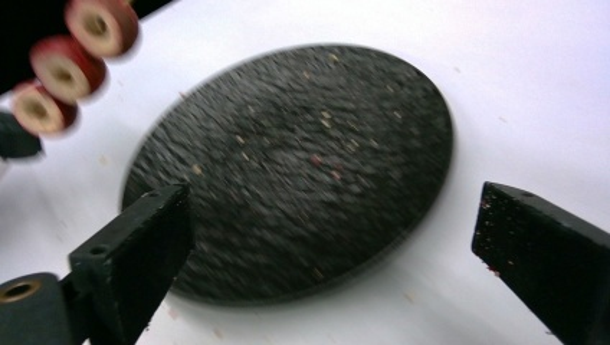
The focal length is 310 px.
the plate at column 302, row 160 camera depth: 19.8 cm
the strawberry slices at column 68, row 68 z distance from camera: 15.6 cm
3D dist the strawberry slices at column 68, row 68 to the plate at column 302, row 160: 13.3 cm
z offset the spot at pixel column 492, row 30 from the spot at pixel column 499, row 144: 6.9 cm
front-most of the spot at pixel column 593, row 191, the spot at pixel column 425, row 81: the spot at pixel column 593, row 191
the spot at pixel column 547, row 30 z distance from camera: 23.3 cm
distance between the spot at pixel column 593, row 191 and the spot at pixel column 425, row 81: 10.4 cm
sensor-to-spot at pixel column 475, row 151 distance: 18.1 cm
